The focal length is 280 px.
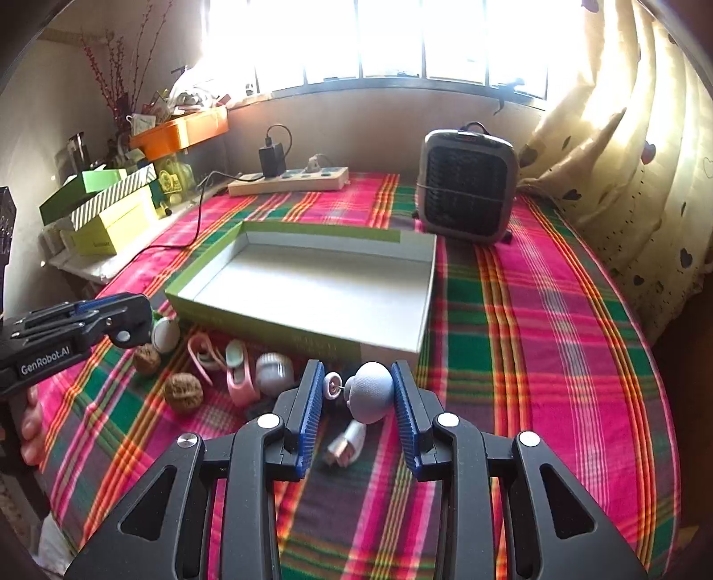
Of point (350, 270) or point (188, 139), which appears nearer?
point (350, 270)

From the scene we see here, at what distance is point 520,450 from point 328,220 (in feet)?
1.191

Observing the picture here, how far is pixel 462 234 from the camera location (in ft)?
1.012

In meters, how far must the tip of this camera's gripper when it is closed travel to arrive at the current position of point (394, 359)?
0.050

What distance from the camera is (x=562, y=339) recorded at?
0.644 ft

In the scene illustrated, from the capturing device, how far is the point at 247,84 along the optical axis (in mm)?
522

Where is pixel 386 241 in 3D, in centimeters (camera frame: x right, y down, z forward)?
(3.3, -6.1, 28.2)

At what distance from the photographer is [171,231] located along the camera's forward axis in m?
0.422

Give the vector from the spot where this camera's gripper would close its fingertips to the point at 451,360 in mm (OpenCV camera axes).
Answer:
(72, 9, 67)

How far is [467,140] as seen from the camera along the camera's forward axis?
245 mm

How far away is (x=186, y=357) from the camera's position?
8.32 inches

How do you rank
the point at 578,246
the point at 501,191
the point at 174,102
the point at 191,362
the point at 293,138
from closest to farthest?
the point at 191,362 → the point at 501,191 → the point at 578,246 → the point at 174,102 → the point at 293,138

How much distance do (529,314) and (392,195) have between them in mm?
313

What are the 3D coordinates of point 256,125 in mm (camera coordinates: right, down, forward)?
(-255, -453, 579)

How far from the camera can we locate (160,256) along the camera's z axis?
1.169ft

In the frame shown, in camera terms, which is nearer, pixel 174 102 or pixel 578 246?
pixel 578 246

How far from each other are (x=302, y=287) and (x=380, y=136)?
1.492 feet

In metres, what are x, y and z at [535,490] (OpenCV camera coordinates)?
(0.043, 0.045, 0.042)

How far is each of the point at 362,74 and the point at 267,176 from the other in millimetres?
318

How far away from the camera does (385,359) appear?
0.175 meters

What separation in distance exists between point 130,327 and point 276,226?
0.691ft

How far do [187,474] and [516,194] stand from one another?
610 millimetres

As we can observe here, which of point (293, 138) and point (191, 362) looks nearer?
point (191, 362)

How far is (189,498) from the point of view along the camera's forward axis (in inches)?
1.67

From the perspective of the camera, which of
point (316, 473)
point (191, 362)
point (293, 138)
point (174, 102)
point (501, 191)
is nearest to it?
point (316, 473)

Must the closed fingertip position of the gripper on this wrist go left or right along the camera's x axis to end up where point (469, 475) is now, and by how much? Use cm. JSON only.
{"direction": "right", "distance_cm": 2.6}

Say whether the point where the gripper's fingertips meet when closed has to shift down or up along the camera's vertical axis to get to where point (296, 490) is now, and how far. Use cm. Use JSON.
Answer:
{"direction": "down", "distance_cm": 7.7}
